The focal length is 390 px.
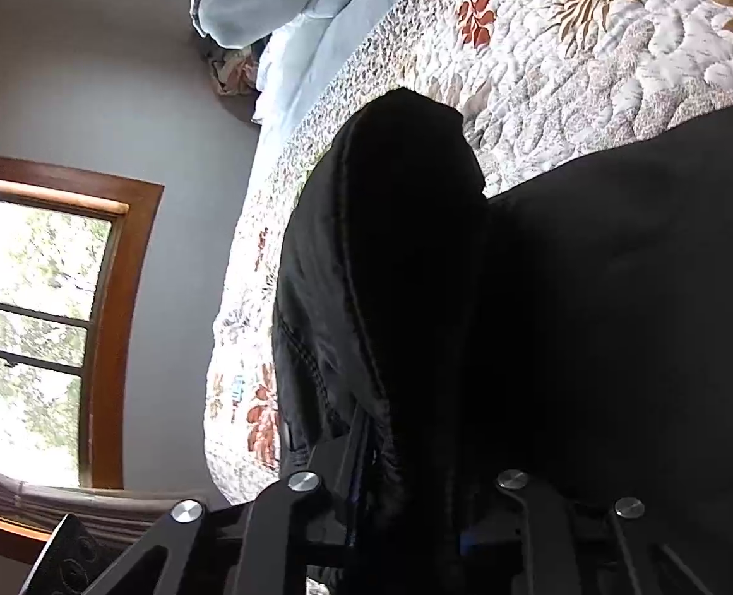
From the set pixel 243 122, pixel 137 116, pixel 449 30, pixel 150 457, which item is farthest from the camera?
pixel 243 122

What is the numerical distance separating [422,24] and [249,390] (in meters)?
0.59

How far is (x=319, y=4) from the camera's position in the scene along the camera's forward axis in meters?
0.72

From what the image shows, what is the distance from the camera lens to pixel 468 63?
278mm

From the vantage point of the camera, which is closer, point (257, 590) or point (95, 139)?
point (257, 590)

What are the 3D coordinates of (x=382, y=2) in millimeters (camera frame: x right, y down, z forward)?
(13, -511, 528)

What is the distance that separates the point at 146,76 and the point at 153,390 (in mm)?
1620

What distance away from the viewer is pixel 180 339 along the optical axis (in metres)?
1.47

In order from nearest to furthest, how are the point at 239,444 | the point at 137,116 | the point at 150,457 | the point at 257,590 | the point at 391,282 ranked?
the point at 257,590
the point at 391,282
the point at 239,444
the point at 150,457
the point at 137,116

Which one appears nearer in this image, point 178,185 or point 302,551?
point 302,551

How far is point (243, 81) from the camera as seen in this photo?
1.73 metres

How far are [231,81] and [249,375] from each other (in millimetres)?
1758

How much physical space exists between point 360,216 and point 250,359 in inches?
22.90

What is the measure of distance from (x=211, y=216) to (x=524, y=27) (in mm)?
1686

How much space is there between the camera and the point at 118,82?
150.6cm

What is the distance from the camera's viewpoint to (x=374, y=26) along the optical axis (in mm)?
534

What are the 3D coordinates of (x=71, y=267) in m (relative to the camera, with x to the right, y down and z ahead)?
(-1.322, -0.141, 1.351)

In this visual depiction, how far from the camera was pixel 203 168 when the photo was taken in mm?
1700

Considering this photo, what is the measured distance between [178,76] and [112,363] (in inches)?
60.41

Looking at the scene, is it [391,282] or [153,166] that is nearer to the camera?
[391,282]

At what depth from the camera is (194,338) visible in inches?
59.18

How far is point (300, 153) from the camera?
682 millimetres

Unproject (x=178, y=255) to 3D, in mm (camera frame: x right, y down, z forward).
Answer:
(-823, -183, 1548)
